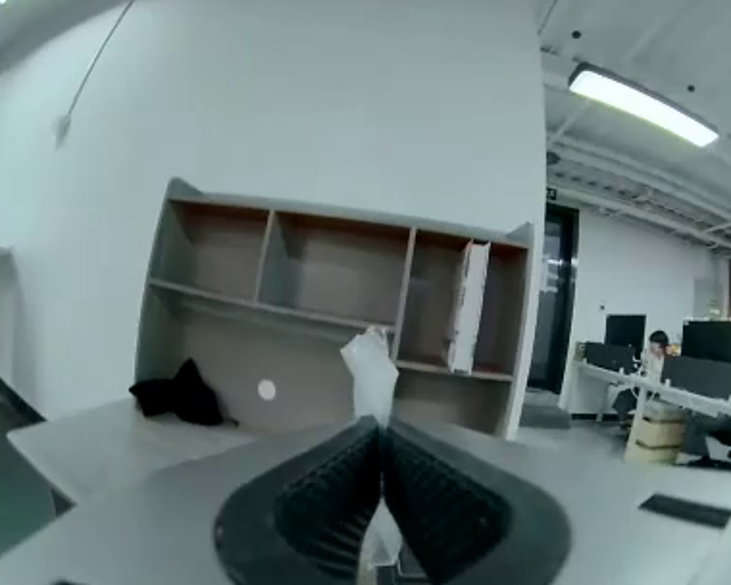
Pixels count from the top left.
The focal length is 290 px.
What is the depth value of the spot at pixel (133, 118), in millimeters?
797
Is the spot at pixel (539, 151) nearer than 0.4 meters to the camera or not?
no
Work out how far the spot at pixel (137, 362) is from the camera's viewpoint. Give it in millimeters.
608
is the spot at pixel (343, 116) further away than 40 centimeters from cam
yes
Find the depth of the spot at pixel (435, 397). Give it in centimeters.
67.2
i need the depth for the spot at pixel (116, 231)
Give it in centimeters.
78.1
